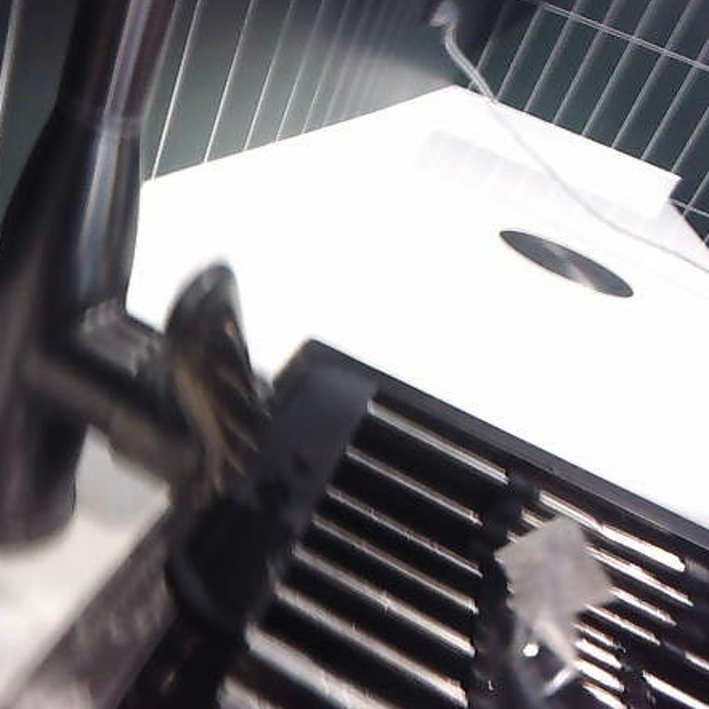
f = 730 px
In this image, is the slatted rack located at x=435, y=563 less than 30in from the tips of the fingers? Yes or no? Yes.
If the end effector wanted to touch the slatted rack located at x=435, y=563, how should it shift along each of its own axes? 3.9in to the right; 9.2in down; 9.4in forward.
